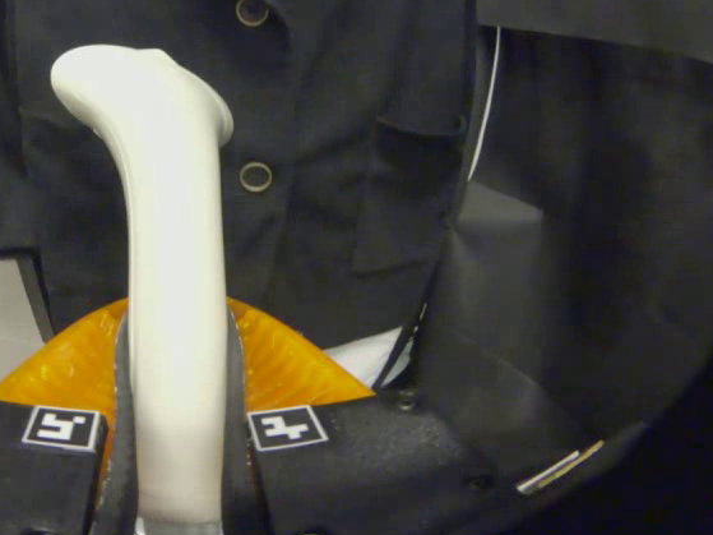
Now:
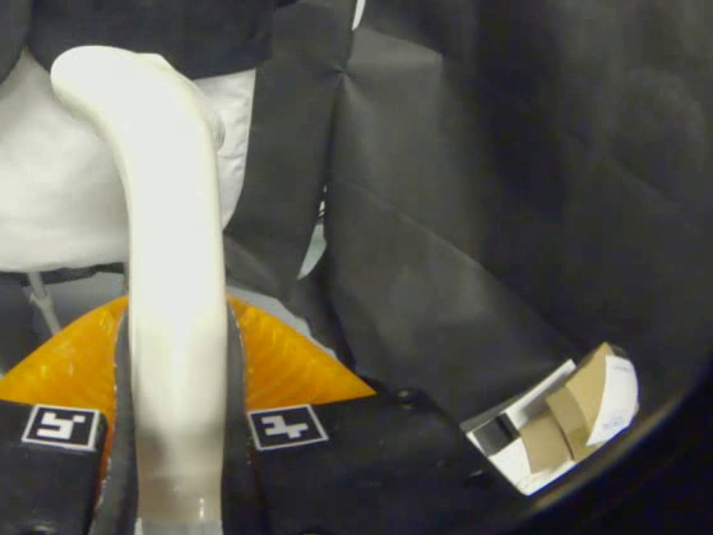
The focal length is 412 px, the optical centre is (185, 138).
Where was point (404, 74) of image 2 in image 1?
[508, 231]
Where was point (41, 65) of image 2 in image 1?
hidden
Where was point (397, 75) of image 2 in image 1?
[501, 232]
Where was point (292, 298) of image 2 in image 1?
hidden
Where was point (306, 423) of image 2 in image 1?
on the gripper
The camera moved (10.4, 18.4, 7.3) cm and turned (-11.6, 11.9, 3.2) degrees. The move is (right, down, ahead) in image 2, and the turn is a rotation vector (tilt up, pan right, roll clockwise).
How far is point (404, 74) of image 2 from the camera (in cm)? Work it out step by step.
Match in image 1: (508, 231)
Lens distortion: too large to triangulate
Depth by eye ≈ 74.0 cm
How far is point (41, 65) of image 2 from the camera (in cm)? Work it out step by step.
Match in image 1: hidden, so can't triangulate
Depth by eye ≈ 29.5 cm
